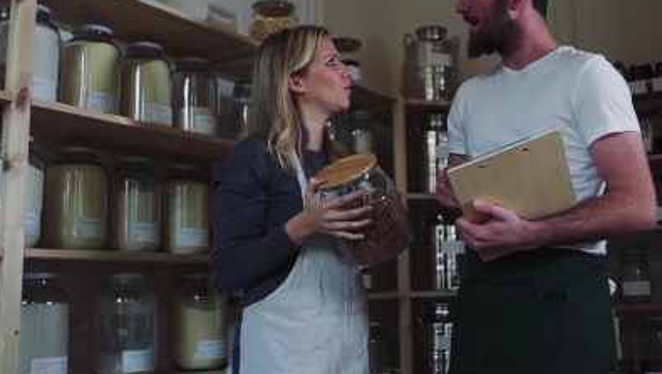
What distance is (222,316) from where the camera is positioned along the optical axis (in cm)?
203

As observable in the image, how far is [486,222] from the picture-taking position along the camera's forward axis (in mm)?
1415

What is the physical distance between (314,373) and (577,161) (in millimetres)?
656

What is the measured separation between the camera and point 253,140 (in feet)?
4.99

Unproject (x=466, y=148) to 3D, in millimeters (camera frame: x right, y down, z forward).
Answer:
(314, -89, 1723)

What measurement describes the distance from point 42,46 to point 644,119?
209 cm

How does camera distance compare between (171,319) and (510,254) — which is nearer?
(510,254)

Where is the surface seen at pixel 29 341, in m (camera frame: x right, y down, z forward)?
(-0.63, 0.32, 1.62)

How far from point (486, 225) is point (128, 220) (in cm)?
92

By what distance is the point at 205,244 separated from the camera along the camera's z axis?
79.4 inches

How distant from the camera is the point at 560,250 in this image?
1.47 m

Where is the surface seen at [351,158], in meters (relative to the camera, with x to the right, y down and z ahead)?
(0.04, -0.05, 1.40)

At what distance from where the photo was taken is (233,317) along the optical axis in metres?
2.42

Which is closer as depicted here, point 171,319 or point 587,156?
point 587,156

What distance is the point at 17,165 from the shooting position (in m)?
1.50

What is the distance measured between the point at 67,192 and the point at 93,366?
1.45ft

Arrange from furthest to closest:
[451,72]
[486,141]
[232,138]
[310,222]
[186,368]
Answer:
1. [451,72]
2. [232,138]
3. [186,368]
4. [486,141]
5. [310,222]

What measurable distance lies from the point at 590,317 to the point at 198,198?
3.50 feet

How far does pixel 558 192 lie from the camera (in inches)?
52.1

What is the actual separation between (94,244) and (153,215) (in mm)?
201

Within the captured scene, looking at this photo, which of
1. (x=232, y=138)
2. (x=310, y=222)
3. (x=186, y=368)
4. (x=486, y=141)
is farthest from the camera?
(x=232, y=138)

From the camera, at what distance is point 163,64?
1.96m
